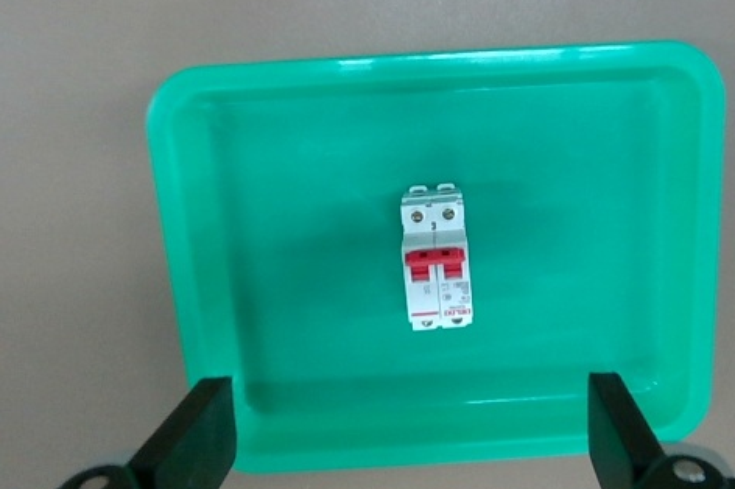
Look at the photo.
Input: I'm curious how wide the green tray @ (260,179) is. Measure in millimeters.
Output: Approx. 331 mm.
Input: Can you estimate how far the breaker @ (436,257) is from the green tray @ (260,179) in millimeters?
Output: Approx. 134 mm.
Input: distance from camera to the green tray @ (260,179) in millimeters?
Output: Approx. 378 mm.
